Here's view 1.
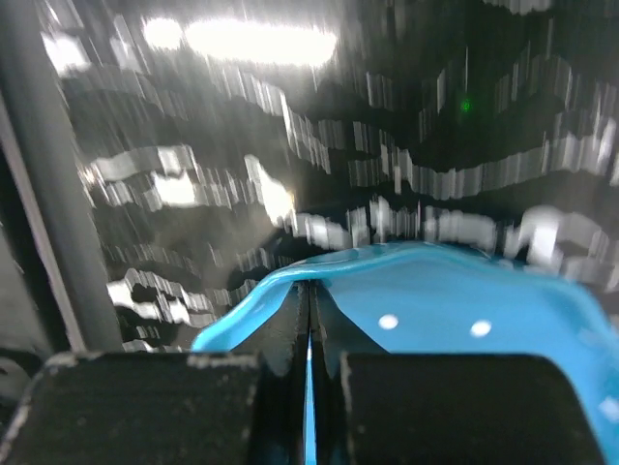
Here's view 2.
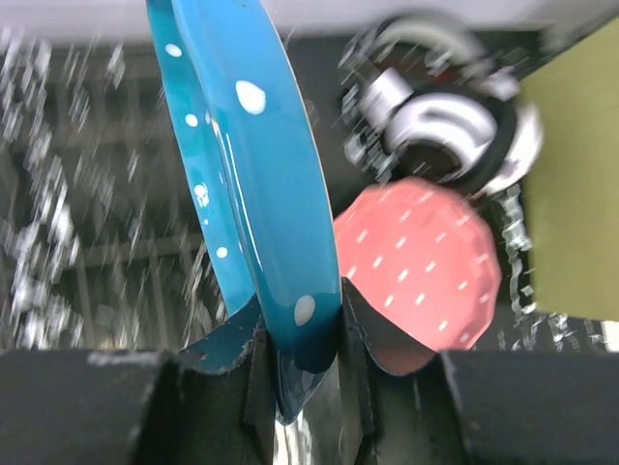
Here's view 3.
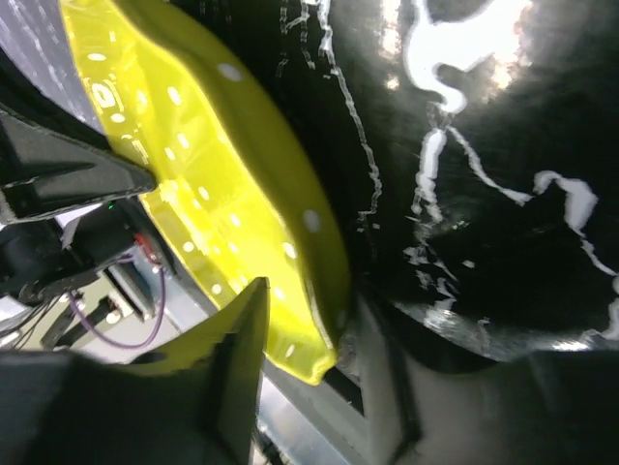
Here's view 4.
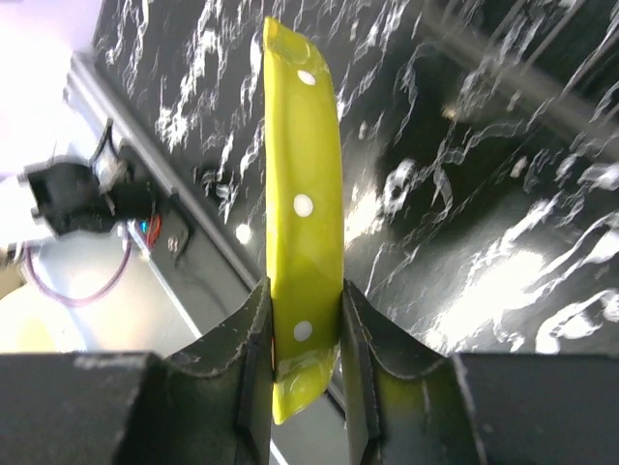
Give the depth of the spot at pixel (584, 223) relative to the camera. 265 mm
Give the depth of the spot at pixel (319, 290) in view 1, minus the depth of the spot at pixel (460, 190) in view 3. 37 mm
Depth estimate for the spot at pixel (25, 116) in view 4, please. 650 mm
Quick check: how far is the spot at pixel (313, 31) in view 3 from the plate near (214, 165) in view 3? 88 mm
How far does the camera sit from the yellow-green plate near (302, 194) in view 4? 116 mm
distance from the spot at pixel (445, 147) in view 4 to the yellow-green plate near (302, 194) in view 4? 235 mm
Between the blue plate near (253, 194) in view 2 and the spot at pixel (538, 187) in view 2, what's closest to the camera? The blue plate near (253, 194) in view 2
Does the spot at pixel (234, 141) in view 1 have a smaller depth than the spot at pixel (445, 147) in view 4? Yes
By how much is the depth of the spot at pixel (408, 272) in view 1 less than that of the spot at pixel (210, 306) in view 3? 268 mm
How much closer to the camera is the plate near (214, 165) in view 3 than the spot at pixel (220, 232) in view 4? 316 mm
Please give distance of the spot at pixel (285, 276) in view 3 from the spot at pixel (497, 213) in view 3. 111 mm
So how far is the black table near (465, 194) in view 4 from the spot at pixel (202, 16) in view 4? 375 mm
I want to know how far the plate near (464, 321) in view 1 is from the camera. 154 mm
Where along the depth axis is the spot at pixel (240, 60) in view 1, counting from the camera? 120 mm
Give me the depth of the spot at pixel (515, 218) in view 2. 445 mm
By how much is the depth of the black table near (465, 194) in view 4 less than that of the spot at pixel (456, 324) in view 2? 98 mm
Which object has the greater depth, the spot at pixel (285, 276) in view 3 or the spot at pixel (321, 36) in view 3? The spot at pixel (285, 276) in view 3
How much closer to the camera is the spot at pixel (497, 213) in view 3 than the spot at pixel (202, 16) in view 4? 367 mm
